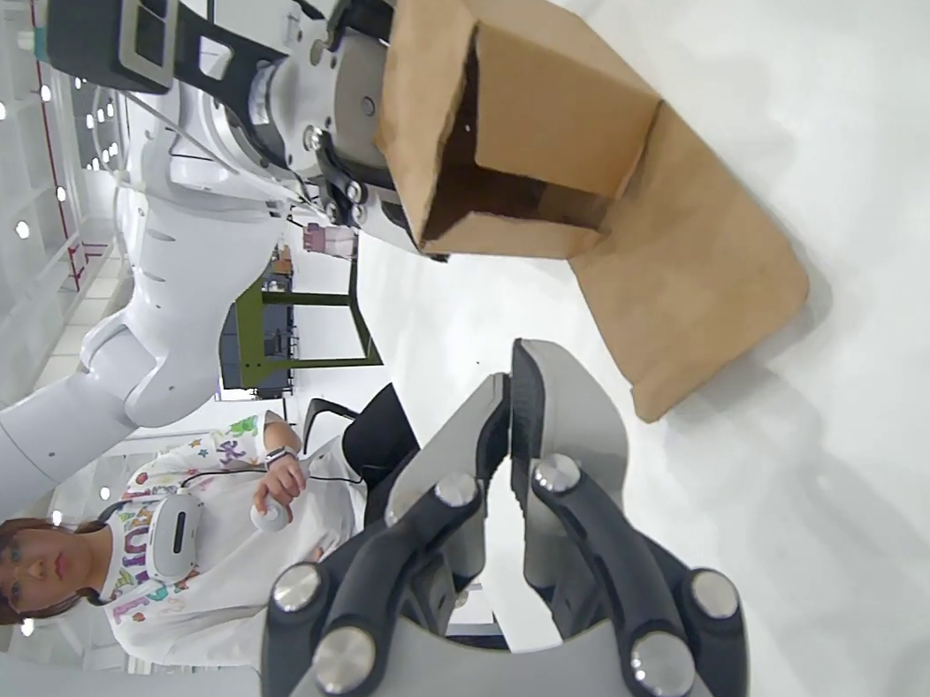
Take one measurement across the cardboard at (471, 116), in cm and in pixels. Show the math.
Actual size ≈ 10.6 cm
Edges: (383, 85), (630, 173)
Apparent size = √((630 − 383)² + (173 − 85)²) = 262 px
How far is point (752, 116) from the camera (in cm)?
12.6
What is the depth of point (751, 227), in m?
0.13
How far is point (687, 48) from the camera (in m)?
0.14
